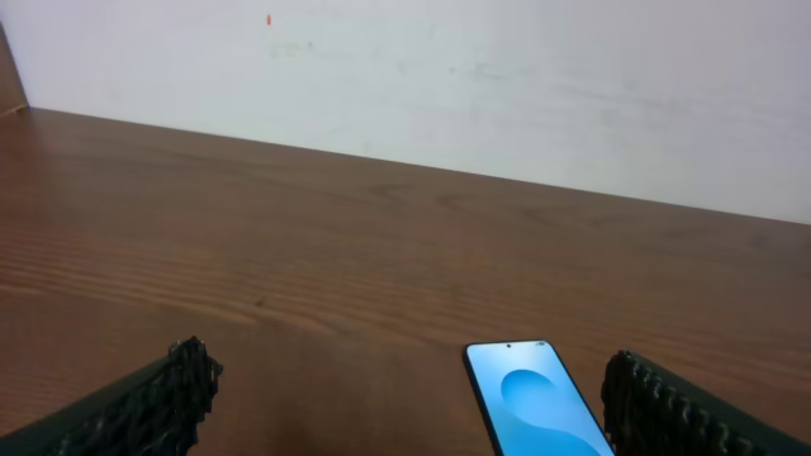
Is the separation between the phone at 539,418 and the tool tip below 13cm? No.
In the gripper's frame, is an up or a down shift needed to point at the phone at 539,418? Down.
